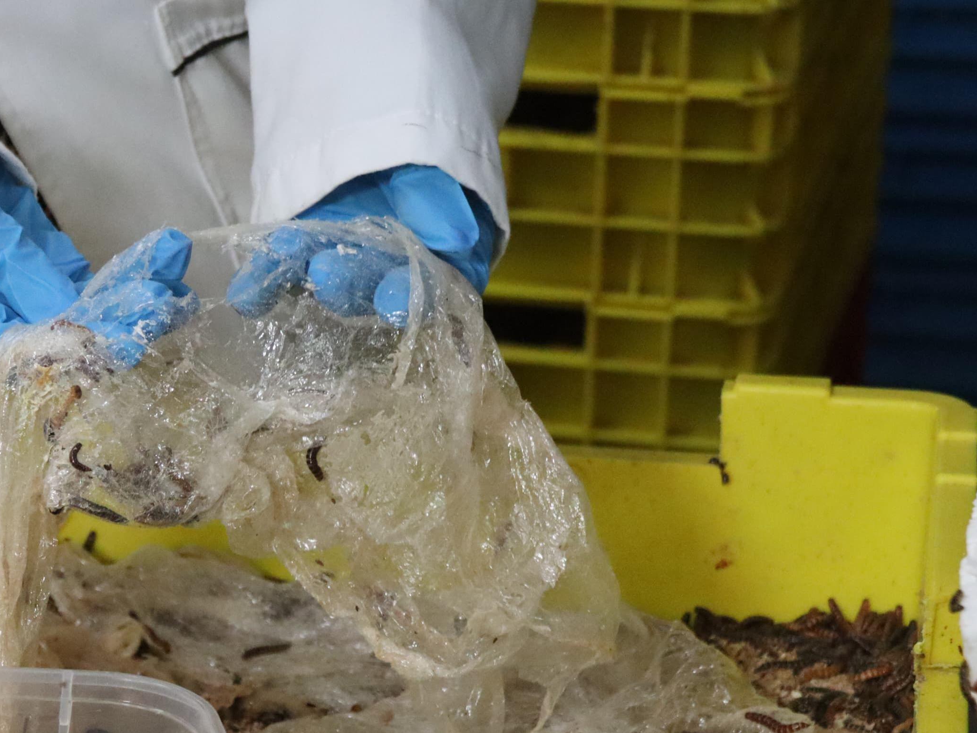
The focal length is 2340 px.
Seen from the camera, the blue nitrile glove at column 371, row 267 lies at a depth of 858 millimetres.
